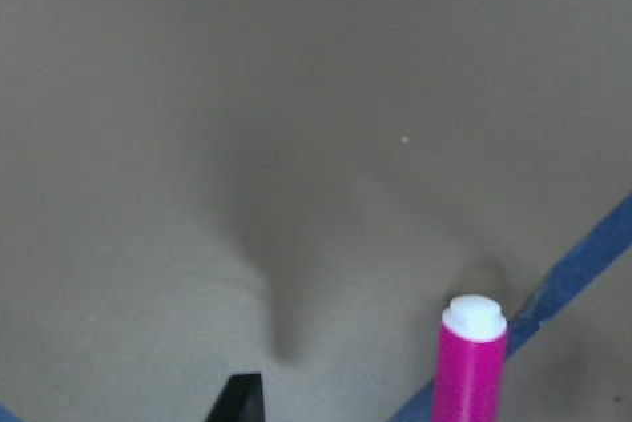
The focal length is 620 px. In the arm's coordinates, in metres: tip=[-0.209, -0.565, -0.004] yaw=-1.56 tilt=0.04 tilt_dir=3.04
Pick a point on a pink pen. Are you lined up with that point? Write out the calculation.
Pink pen: at (465, 394)
Where the gripper would land: (447, 384)
Gap right in the picture ≈ 0.003 m
Gap up in the picture ≈ 0.006 m
Picture right, in the arm's axes = (cos(yaw), sin(yaw)) = (cos(-1.56), sin(-1.56)) = (0.011, -1.000)
Picture up, in the arm's axes = (-sin(yaw), cos(yaw)) = (1.000, 0.011)
Move = gap right · picture right + gap up · picture up = 0.003 · (0.011, -1.000) + 0.006 · (1.000, 0.011) = (0.006, -0.003) m
New position = tip + move = (-0.209, -0.565) + (0.006, -0.003) = (-0.203, -0.568) m
Length of the move = √(0.006² + (-0.003)²) = 0.007 m
Lined up (within 0.02 m)? 0.007 < 0.02, so yes
